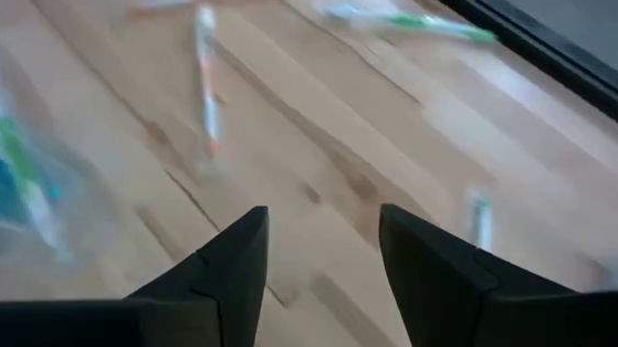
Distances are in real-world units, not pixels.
The distance of the spot at pixel [106, 166] from the spot at pixel [489, 322] is about 35 cm.
The distance from the camera to the spot at pixel [355, 169] is 34 cm.
Relative to the camera, the spot at pixel [333, 140] sits at a depth of 35 cm.
